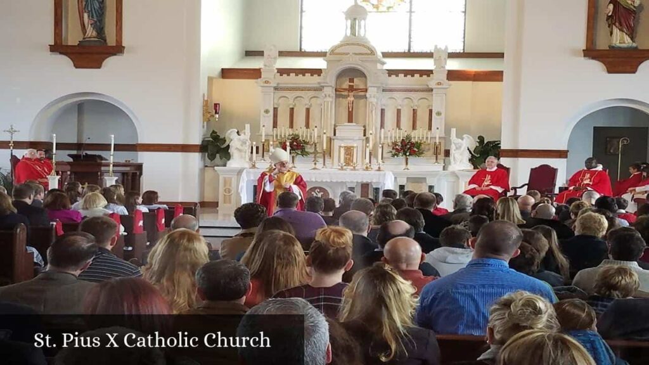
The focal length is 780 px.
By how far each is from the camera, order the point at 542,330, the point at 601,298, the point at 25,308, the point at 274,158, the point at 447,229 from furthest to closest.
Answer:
the point at 274,158 > the point at 447,229 > the point at 601,298 > the point at 25,308 > the point at 542,330

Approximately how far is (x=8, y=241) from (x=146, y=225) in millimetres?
3196

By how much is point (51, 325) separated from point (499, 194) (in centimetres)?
1045

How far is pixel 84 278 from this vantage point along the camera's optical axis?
475cm

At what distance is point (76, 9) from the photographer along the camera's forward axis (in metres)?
16.7

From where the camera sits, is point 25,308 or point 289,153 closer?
point 25,308

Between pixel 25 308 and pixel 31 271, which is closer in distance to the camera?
pixel 25 308

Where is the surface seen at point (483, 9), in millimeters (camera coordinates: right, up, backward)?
(3980, 4312, -19500)

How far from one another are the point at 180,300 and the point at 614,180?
1550 centimetres

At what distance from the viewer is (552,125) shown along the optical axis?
1554 centimetres

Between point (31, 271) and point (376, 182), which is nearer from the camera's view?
point (31, 271)

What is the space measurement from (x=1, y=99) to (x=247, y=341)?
1582 cm

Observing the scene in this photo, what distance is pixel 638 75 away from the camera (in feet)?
50.1

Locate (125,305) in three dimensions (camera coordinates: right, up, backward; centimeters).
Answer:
(-67, -42, -264)

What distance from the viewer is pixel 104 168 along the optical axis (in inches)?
583

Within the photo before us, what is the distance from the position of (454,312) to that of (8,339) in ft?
6.89

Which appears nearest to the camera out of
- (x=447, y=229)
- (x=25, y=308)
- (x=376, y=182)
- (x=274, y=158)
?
(x=25, y=308)

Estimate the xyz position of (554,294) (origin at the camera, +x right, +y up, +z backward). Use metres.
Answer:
(1.26, -0.61, -4.27)

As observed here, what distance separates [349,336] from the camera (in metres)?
2.63

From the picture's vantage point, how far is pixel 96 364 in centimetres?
212

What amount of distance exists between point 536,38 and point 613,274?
1225 cm

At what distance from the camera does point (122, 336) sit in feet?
7.25

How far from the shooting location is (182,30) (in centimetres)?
1633
